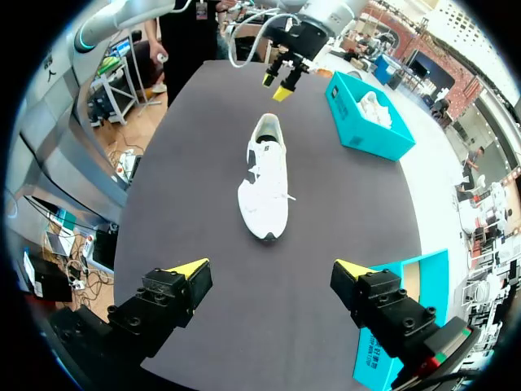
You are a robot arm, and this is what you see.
From where the picture was taken, the shoe located at (263, 195) is about 35 centimetres away.
The width across the shoe located at (263, 195) works out to 10 centimetres.
